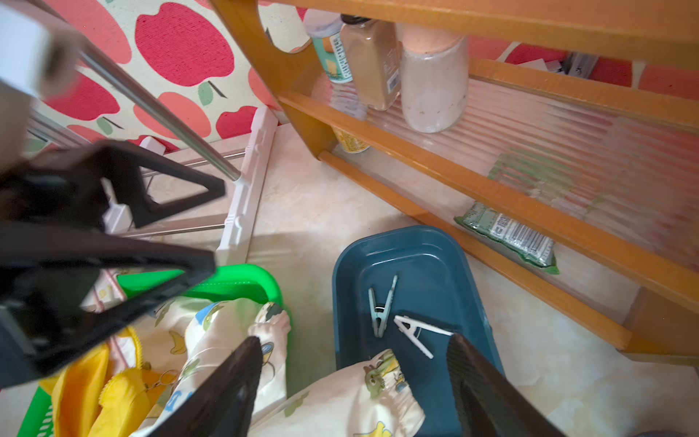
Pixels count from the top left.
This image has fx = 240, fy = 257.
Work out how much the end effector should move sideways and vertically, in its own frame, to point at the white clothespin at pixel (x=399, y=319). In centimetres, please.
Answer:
The in-plane displacement from the gripper axis to the white clothespin at pixel (x=399, y=319) amounts to 6.1 cm right and 17.6 cm down.
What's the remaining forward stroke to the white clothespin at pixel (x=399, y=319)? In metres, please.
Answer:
Roughly 0.167 m ahead of the tips.
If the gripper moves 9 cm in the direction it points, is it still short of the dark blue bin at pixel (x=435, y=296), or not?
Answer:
Yes
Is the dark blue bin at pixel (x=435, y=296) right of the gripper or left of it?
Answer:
Pretty sure it's right.
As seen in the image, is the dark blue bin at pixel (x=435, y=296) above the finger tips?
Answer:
Yes.
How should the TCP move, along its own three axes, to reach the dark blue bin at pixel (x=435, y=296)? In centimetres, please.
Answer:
The TCP reaches the dark blue bin at pixel (x=435, y=296) after a tool-frame translation of 11.1 cm right, 15.5 cm down and 18.5 cm forward.
